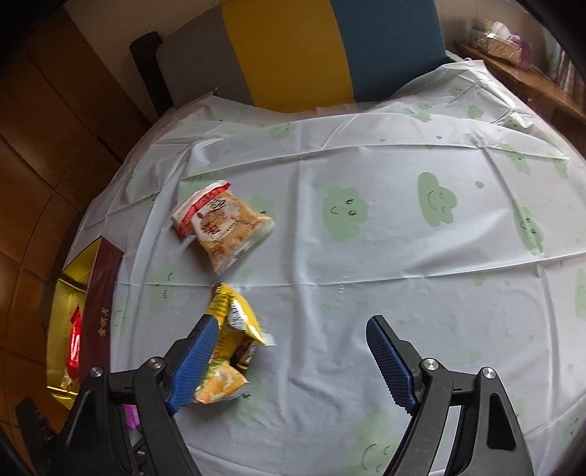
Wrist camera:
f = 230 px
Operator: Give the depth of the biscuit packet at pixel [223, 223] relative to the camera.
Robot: 21.7 cm.
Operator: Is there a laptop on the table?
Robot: No, there isn't.
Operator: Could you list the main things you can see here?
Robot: Snack packets, a box, a covered table, a chair, a basket and gripper arms.
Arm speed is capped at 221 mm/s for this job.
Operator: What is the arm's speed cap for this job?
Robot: 221 mm/s
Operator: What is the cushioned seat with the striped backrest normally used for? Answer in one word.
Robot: Sitting
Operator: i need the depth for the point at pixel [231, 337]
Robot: 15.6 cm.
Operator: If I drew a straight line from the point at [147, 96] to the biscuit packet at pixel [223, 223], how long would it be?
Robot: 142.6 cm.
